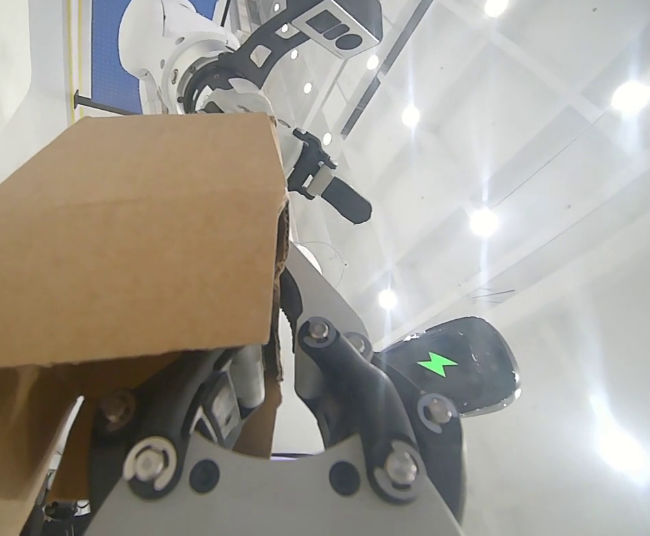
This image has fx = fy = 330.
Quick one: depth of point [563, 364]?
around 3.58 metres
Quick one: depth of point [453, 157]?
around 4.66 metres
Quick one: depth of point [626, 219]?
around 3.52 metres
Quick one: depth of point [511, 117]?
around 4.12 metres
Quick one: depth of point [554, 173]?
around 3.92 metres
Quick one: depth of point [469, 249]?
around 4.55 metres
